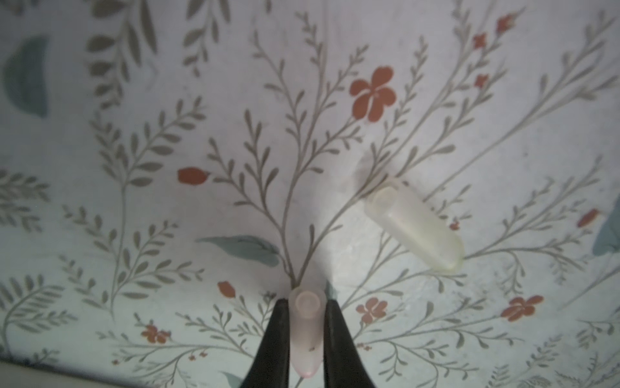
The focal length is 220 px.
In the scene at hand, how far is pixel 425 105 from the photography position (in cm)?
6.8

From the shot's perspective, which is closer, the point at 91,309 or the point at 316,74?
the point at 316,74

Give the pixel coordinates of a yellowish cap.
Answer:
[414,225]

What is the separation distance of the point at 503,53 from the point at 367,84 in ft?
0.131

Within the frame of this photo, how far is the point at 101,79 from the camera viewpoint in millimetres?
62

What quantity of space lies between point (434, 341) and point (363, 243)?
7.8 cm

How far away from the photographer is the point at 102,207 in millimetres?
78

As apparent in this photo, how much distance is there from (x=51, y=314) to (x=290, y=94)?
0.140 m

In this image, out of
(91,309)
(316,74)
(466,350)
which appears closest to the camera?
(316,74)

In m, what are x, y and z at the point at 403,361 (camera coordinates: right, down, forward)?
(0.054, 0.092, 0.123)

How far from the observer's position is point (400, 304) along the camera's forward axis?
10.4 cm

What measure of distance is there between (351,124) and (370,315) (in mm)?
87

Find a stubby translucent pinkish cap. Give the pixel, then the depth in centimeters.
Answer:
(304,332), 7.2 centimeters

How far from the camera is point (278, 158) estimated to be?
0.240 feet

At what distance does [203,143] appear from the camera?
70 mm

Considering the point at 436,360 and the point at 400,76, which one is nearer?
the point at 400,76

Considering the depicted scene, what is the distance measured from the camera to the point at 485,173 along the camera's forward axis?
0.256 ft

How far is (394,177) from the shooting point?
0.077 meters

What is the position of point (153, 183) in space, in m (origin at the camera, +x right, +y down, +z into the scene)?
(-0.053, -0.002, 0.075)
